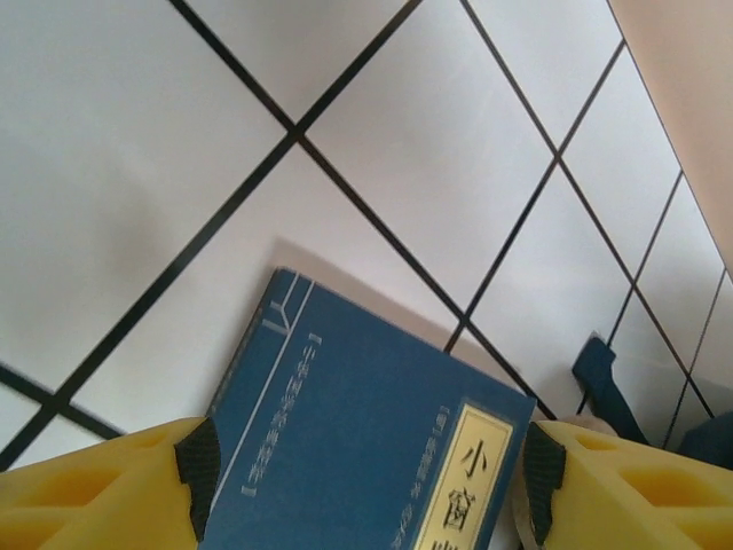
> What's the forward offset of the small dark-blue book from the fingertips along the tool axis? (Unit: centimetres) Just the number.
4.0
> Is the gripper lined up with the small dark-blue book to within 3 centimeters? (Y/N)
N.
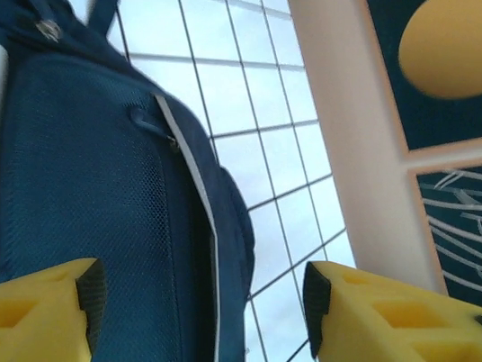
> What's the forward offset of the bag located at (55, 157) from the fingertips along the tool axis? (Unit: centimetres) Just the number.
9.3
